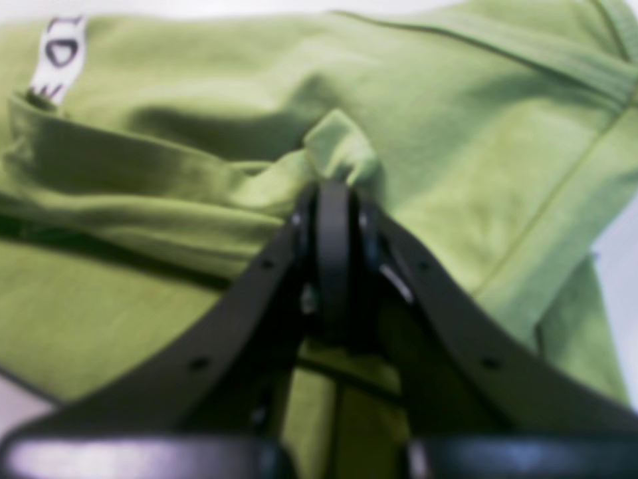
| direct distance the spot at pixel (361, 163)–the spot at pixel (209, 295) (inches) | 2.6 |
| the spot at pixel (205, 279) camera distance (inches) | 5.0 |
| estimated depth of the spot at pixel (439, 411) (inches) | 2.6 |
